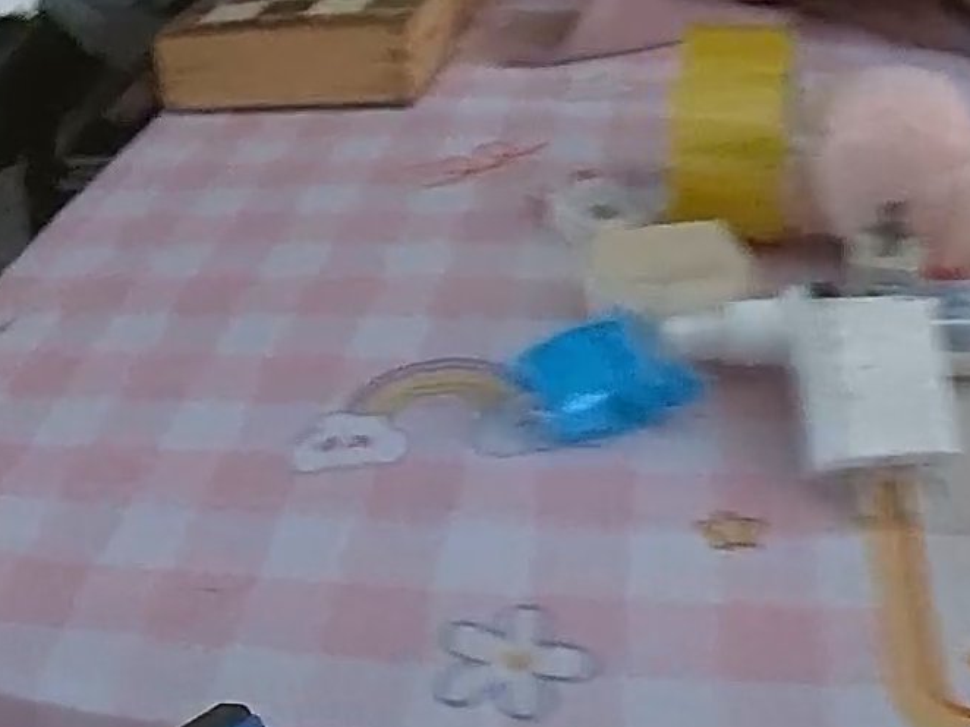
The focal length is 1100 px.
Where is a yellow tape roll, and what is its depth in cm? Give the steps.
Pixel: (731, 134)
Opposite edges: (669, 130), (791, 133)
Size in the image = √((791 - 669)² + (133 - 130)²) = 122 px
Actual size ≈ 4.5 cm
Depth = focal length × actual size / size in the image = 1100 × 4.5 / 122 = 40.6 cm
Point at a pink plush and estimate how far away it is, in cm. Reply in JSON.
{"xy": [897, 156], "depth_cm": 37.6}
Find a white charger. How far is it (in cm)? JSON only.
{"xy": [871, 397], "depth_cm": 31.2}
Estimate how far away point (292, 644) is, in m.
0.281
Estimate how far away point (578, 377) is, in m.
0.334
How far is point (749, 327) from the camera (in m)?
0.351
